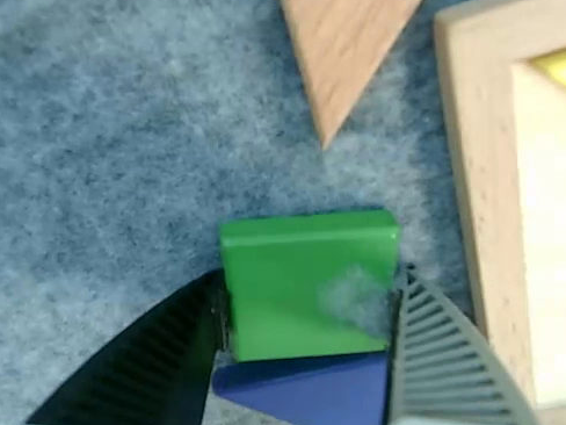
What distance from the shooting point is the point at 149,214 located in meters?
0.102

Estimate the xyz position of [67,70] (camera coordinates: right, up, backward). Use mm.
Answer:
(-36, 24, -86)

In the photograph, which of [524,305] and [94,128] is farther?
[524,305]

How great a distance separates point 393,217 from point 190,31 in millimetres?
53

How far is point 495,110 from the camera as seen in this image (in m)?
0.091

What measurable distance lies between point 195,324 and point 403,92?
0.059m

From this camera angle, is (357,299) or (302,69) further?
(357,299)

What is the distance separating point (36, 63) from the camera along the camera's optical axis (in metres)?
0.085

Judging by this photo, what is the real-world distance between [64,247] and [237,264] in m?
0.035

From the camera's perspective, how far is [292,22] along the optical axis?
0.273 ft

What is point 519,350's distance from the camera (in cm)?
12.7

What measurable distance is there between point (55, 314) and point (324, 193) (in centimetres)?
6.5

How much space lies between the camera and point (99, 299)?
113 mm

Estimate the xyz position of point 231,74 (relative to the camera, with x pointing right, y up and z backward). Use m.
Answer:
(-0.009, 0.023, -0.088)

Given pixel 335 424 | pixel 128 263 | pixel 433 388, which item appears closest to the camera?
pixel 433 388

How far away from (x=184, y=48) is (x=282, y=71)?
1.7 centimetres

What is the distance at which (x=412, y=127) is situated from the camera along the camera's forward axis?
0.311 feet

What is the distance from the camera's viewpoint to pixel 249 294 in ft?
0.362

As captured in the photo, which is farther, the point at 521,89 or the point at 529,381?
the point at 529,381

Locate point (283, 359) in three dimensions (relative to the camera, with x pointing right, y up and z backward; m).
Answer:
(0.000, -0.035, -0.125)

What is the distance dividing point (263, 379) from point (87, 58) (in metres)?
0.078

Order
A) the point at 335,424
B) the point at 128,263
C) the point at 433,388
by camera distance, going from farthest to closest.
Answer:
the point at 335,424 → the point at 128,263 → the point at 433,388

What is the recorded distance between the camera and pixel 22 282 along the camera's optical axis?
0.109 meters
